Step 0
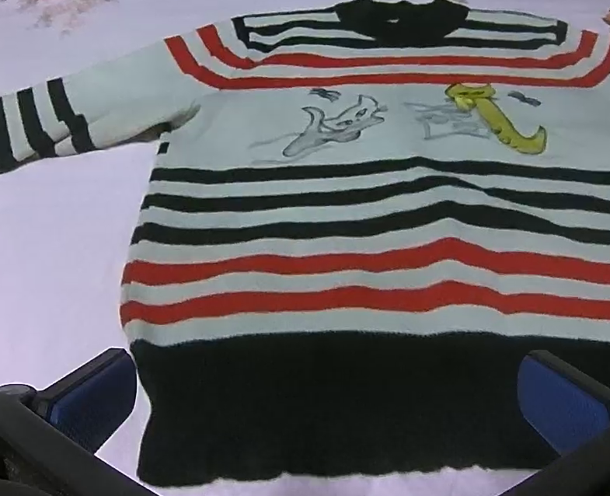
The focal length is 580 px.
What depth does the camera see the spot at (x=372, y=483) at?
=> 29.0cm
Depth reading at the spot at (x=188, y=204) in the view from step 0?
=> 44.1cm
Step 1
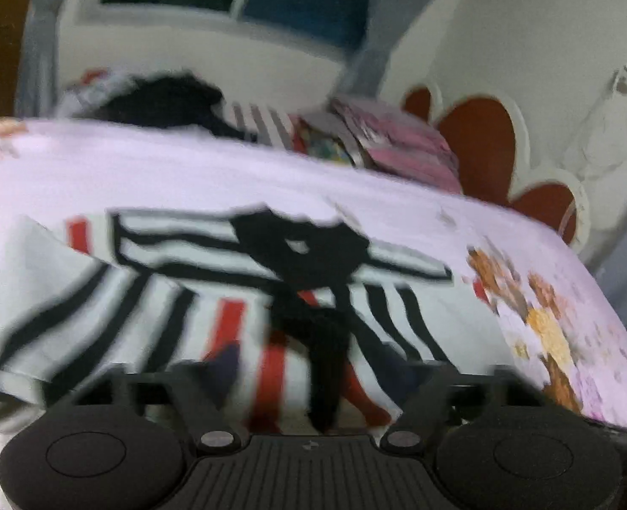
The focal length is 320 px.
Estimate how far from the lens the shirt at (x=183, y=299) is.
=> 20.6cm
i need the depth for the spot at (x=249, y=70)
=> 150.6cm
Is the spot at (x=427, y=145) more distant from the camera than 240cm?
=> no
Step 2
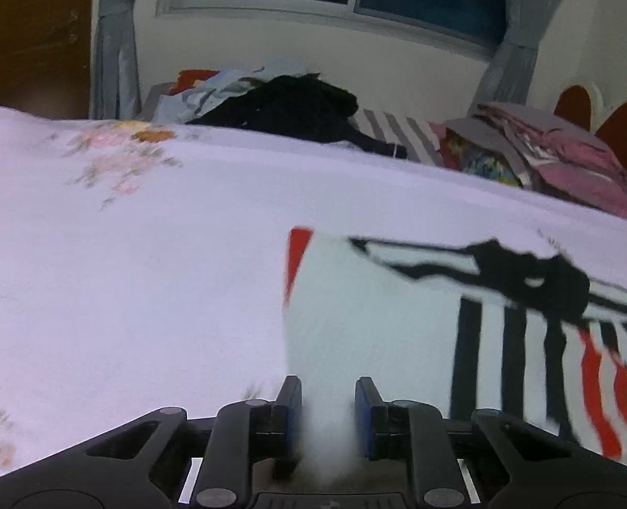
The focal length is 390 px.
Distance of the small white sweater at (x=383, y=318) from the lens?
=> 25.6cm
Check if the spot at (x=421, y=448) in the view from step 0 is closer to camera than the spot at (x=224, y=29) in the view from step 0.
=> yes
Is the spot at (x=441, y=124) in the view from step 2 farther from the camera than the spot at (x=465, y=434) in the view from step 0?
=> yes
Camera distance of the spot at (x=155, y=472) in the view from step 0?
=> 30.0cm
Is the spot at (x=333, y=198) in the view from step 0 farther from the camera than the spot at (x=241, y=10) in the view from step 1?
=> no
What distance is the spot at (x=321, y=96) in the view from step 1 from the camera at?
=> 172.2cm
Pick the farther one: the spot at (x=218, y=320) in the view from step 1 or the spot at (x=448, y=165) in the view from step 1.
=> the spot at (x=448, y=165) in the view from step 1
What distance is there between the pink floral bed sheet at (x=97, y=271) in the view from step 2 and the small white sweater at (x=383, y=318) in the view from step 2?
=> 21.2cm
